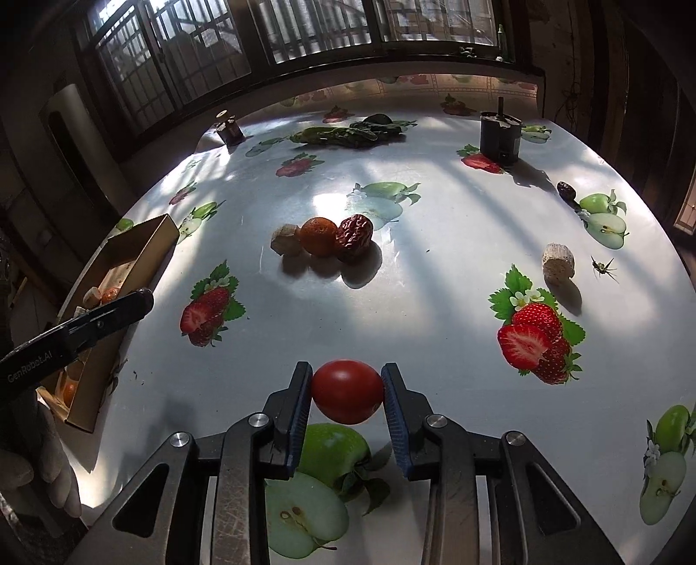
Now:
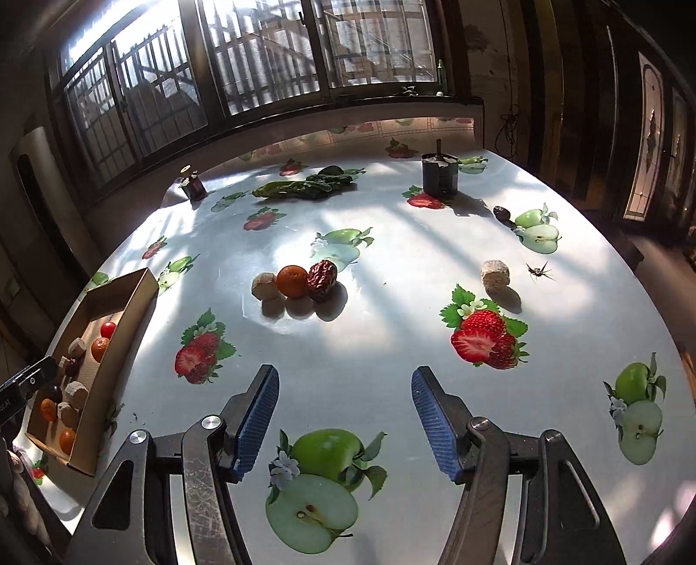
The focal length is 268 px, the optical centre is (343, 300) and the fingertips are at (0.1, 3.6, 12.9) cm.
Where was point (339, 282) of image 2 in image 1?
[373, 243]
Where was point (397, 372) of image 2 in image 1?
[428, 366]
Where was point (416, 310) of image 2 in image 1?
[461, 290]
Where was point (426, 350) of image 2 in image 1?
[466, 343]
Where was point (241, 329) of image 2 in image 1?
[254, 287]
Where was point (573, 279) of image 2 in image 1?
[636, 285]
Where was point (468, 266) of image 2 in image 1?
[528, 246]
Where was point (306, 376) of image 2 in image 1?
[319, 354]
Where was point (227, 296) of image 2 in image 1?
[246, 248]
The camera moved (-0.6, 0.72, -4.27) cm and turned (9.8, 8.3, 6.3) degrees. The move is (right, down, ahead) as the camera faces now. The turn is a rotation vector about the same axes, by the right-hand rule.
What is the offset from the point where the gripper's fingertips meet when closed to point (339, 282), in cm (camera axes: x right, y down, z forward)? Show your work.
Same point in image 1: (373, 243)
Lens distortion: small
Without the rotation = (373, 243) rotated by (-9.8, -8.3, -6.3) degrees = (330, 289)
Shift in x = 330 - 339 = -9 px, too small to triangulate
Depth by eye: about 27.6 cm
Right of the camera = (x - centre x) * depth / focal length = (339 - 343) * 27.6 / 268 = -0.4 cm
Down from the camera = (y - centre y) * depth / focal length = (282 - 300) * 27.6 / 268 = -1.9 cm
From the fingertips = (right, down, depth) - fingertips = (-0.4, -1.9, 27.6) - (0.1, 3.6, 12.9) = (-0.5, -5.5, 14.7) cm
Between the fingers? no
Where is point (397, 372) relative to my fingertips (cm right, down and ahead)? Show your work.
Same point in image 1: (428, 366)
Lens distortion: small
Without the rotation = (428, 366) rotated by (-9.8, -8.3, -6.3) degrees = (400, 406)
Shift in y = 406 - 372 = 34 px
Pixels from centre = 406 - 300 = 106 px
Depth = (focal length * move down - pixels from centre * move ahead) / shift = (268 * 0.72 - 106 * (-4.27)) / 34 = (192.96 - (-452.62)) / 34 = 645.58 / 34 = 19.0 cm
Right of the camera: about 4.0 cm
Down from the camera: about 5.3 cm
From the fingertips = (right, down, depth) - fingertips = (4.0, 5.3, 19.0) - (0.1, 3.6, 12.9) = (3.9, 1.7, 6.1) cm
Between the fingers? no
